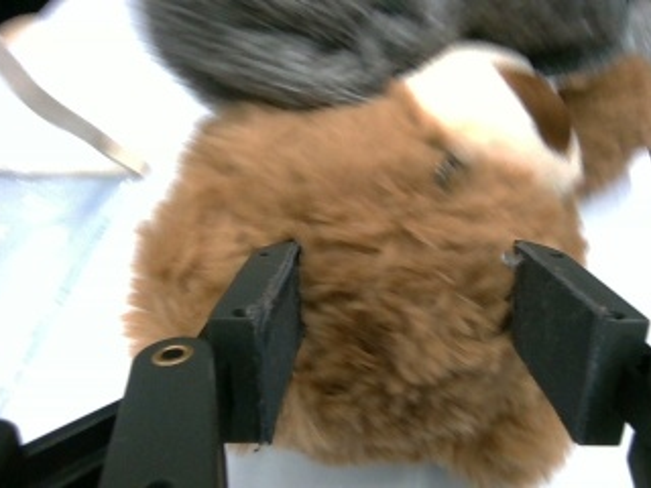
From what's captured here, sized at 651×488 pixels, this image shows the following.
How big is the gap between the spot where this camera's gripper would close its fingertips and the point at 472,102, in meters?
0.056

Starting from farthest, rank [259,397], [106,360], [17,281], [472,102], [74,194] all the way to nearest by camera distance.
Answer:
[74,194], [17,281], [106,360], [472,102], [259,397]

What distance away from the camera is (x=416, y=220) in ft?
0.308

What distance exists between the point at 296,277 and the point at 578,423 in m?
0.058

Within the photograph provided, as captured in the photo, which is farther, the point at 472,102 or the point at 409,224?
the point at 472,102

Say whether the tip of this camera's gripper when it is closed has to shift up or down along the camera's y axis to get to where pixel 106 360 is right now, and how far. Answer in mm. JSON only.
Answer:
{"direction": "down", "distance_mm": 46}

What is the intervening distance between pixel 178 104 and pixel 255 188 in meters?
0.247

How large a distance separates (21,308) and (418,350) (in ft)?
0.752

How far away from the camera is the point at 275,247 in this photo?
96 millimetres

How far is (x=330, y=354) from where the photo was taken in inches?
3.81

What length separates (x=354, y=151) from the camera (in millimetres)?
101

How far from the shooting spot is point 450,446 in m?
0.107

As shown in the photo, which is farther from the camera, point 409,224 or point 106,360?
point 106,360

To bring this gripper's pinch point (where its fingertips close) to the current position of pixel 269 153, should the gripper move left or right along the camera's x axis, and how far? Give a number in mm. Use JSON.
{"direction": "left", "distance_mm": 33}

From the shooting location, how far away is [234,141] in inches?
4.19

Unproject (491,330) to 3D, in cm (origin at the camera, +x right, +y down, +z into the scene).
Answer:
(3.6, 1.9, 9.3)

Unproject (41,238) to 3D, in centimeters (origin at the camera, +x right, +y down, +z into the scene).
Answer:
(-16.1, -0.3, 26.7)

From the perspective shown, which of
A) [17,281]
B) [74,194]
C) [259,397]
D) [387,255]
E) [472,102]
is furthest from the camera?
[74,194]

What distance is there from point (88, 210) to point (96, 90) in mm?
128

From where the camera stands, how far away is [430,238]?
9.2 cm

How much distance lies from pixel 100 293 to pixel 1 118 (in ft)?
0.686

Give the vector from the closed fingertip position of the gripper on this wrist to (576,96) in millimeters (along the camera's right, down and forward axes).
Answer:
(91, -73, 73)

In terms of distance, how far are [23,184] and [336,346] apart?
0.288 metres

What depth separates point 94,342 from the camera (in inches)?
8.59

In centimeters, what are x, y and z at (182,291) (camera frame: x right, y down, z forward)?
(-3.1, 1.0, 9.9)

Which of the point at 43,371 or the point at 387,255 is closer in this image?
the point at 387,255

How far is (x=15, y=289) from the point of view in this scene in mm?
249
